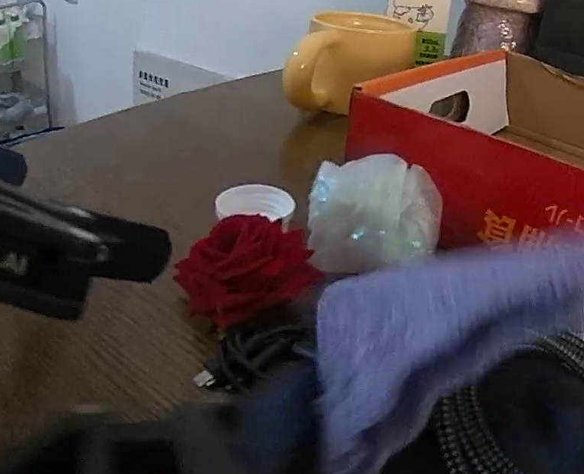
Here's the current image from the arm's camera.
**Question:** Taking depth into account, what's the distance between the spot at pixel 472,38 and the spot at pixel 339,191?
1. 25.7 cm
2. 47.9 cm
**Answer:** 2.

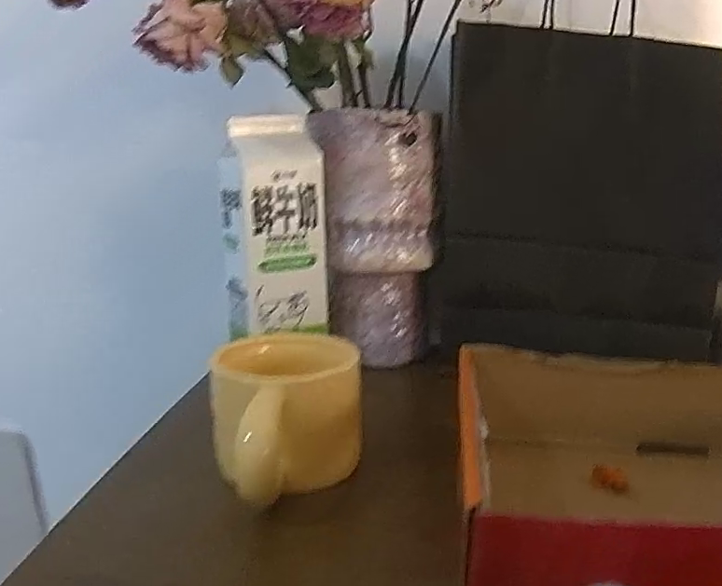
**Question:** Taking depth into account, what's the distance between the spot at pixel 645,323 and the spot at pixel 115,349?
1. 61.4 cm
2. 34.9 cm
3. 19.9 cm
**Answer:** 1.

